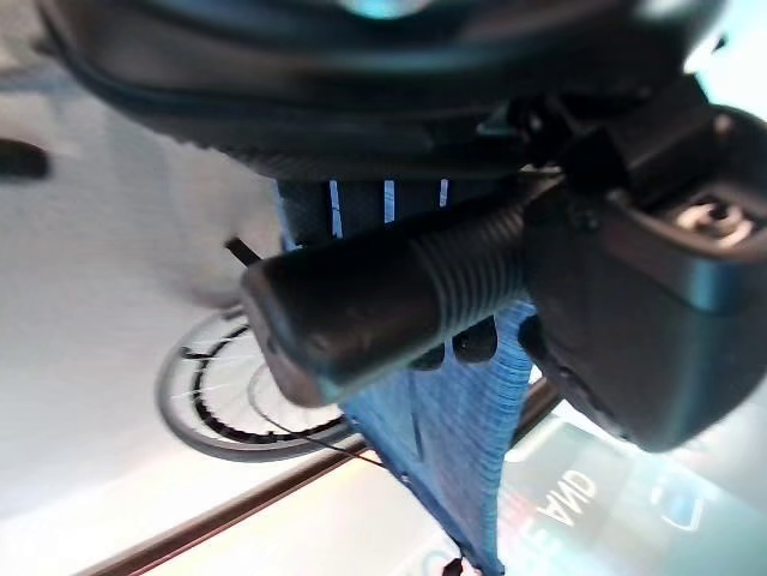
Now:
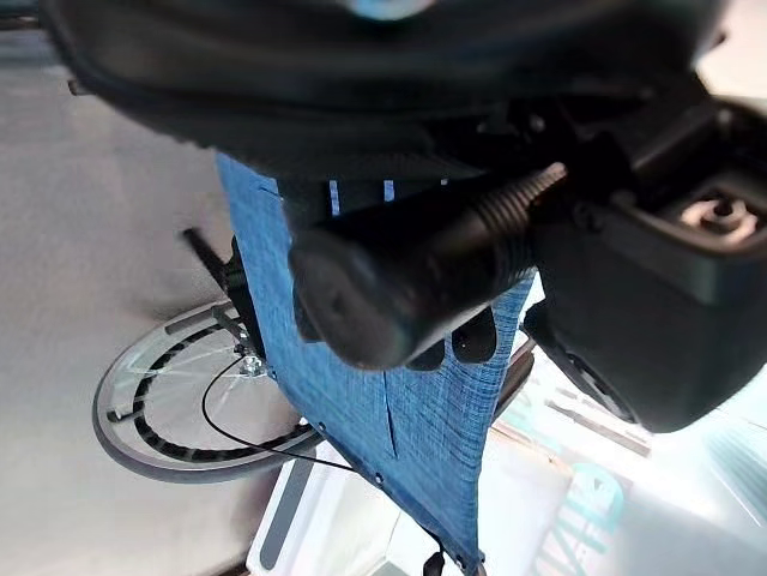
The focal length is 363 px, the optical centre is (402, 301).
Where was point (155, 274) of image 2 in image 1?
[208, 266]
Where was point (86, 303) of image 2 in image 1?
[147, 290]
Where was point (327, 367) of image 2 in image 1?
hidden
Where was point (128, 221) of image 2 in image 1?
[186, 217]
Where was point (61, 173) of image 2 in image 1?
[129, 172]
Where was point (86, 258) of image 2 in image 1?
[149, 250]
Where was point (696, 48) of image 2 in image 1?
on the gripper
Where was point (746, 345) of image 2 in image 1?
on the gripper
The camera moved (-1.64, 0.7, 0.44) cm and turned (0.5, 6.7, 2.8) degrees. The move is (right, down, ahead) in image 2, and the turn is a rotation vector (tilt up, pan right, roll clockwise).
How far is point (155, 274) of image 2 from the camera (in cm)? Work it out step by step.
Match in image 1: (208, 266)
Lens distortion: small
Corrected for the turn = (208, 266) rotated by (-0.5, -6.7, -2.8) degrees = (148, 278)
Shift in x = 148 - 155 = -7 px, too small to triangulate
Depth by eye ≈ 70.7 cm
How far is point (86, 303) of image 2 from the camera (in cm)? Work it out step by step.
Match in image 1: (147, 290)
Lens distortion: small
Corrected for the turn = (147, 290) rotated by (-0.5, -6.7, -2.8) degrees = (77, 307)
Shift in x = 77 - 86 = -9 px, too small to triangulate
Depth by eye ≈ 63.7 cm
